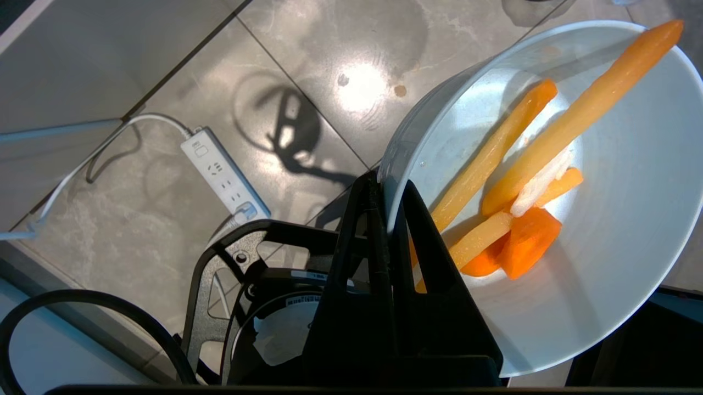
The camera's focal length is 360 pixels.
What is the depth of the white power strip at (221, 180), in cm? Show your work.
Real span ≈ 6.1 cm
Edges: (212, 188), (238, 169)
Apparent span = √((238 - 212)² + (188 - 169)²) = 32 px
Distance = focal length · real span / apparent span = 360 · 6.1 / 32 = 68.6 cm
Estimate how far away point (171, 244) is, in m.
0.716
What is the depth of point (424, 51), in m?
0.676
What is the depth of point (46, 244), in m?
0.689
